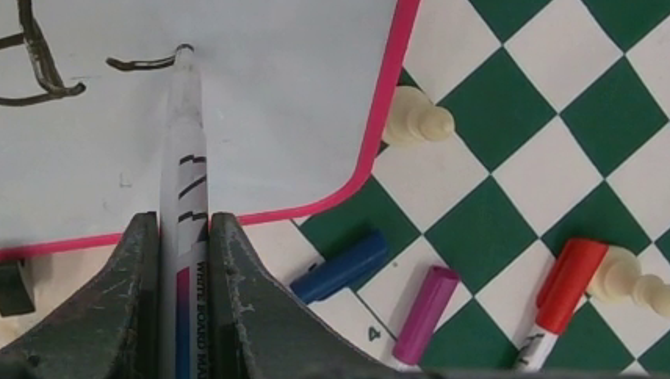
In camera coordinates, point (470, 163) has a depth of 29 centimeters.
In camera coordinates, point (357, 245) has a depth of 28 centimeters.
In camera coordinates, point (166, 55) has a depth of 17 centimeters.
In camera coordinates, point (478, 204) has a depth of 30 centimeters.
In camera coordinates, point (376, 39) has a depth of 18 centimeters.
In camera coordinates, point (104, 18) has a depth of 15 centimeters.
